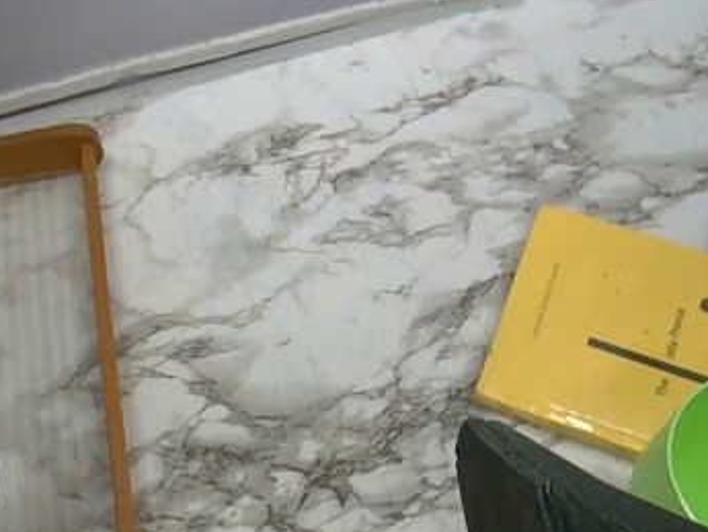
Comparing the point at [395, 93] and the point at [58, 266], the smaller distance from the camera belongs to the point at [58, 266].
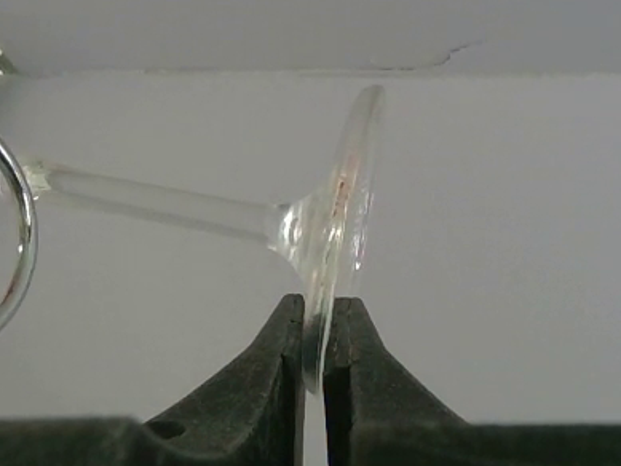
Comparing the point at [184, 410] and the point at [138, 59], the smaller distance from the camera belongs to the point at [184, 410].
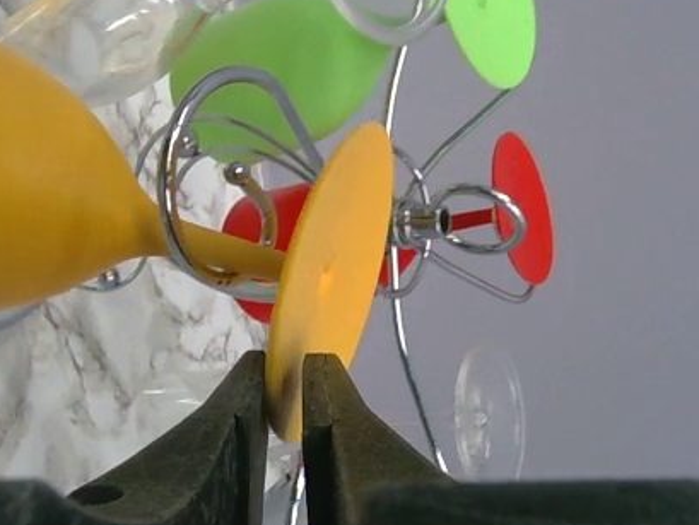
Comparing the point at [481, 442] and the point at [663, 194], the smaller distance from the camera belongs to the point at [481, 442].
